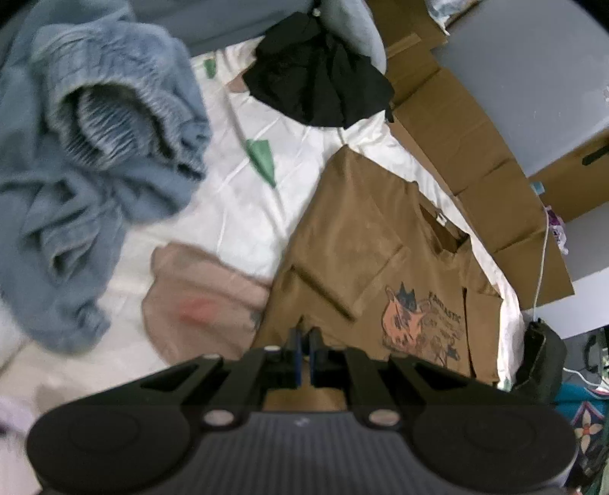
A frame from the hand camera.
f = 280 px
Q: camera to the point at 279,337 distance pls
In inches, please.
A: Around 10.8 inches.
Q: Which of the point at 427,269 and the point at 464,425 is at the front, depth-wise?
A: Looks like the point at 464,425.
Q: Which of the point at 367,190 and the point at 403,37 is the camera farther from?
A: The point at 403,37, it's more distant.
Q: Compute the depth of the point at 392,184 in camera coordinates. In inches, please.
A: Somewhere near 18.2 inches.
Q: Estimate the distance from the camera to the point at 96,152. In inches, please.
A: The depth is 6.5 inches.
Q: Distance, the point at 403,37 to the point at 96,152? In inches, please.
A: Roughly 27.6 inches in a straight line.
